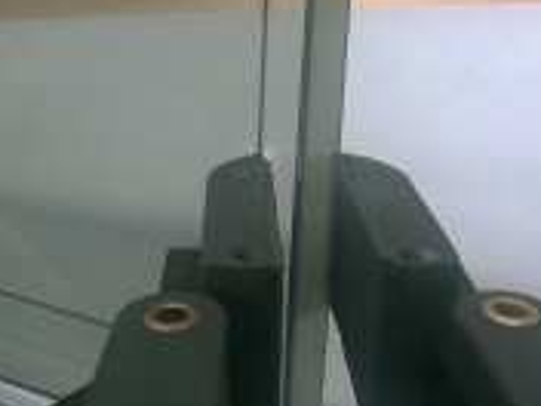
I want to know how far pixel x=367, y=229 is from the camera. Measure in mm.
about 84 mm
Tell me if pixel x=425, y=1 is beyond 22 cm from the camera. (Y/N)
Y
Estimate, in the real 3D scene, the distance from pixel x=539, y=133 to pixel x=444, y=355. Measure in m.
about 0.127 m
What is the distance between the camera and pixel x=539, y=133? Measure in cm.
about 18.4 cm
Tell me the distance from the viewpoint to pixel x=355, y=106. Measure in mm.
about 216 mm
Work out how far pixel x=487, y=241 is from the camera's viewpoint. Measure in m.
about 0.165 m
